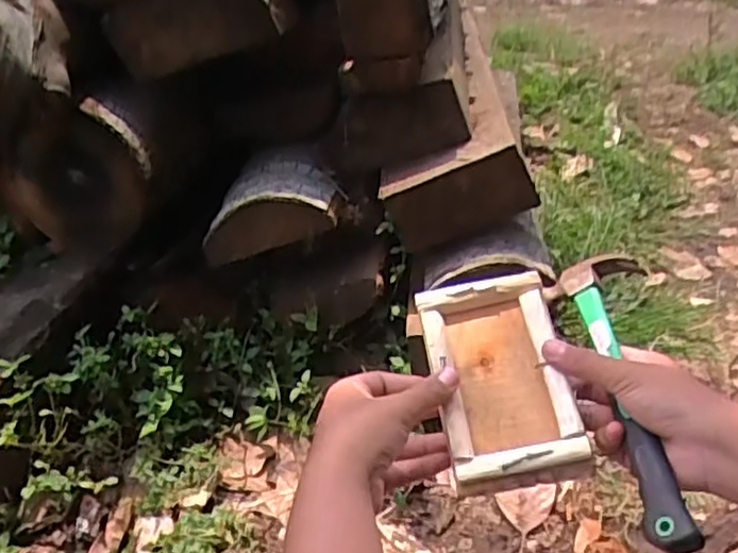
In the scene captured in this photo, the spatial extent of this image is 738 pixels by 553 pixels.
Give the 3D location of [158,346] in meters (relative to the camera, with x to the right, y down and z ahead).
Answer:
(-0.335, 0.111, 1.147)

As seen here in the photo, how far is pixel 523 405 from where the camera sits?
21.06 inches

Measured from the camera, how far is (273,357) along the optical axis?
48.63 inches

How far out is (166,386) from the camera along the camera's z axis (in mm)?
1143

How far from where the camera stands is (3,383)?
983 millimetres

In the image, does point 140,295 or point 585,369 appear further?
point 140,295

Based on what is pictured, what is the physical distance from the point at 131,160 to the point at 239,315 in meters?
0.379

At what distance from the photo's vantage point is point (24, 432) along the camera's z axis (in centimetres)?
98.5

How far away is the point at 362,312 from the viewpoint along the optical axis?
4.063 feet

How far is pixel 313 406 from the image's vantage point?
118.7 centimetres

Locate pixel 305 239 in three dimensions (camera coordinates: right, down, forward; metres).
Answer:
(-0.103, -0.060, 1.169)

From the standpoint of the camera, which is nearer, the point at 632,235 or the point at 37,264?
the point at 37,264

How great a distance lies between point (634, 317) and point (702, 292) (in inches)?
14.26

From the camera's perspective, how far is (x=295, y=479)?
1.139 meters

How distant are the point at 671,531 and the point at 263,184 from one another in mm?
836

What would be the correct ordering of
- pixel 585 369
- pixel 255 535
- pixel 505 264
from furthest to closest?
pixel 505 264 > pixel 255 535 > pixel 585 369

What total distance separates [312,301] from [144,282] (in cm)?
33.5

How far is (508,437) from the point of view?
1.702 ft

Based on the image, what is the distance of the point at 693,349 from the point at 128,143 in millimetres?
1212

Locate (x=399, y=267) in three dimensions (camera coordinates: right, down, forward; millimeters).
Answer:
(52, -15, 1230)

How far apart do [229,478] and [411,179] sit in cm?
55.3

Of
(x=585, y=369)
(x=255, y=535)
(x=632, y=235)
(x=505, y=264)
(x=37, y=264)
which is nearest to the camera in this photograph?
(x=585, y=369)

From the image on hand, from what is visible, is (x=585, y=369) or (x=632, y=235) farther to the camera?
(x=632, y=235)
